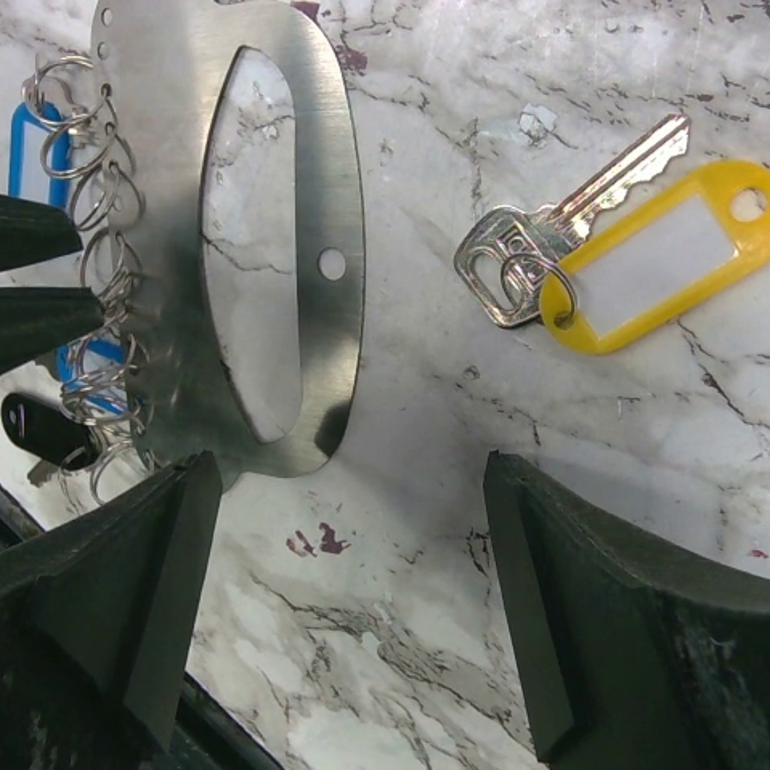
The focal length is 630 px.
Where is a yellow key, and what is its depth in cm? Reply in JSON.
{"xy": [682, 247], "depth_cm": 12.1}
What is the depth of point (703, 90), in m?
0.115
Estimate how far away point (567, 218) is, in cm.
13.1
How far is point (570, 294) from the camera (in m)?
0.128
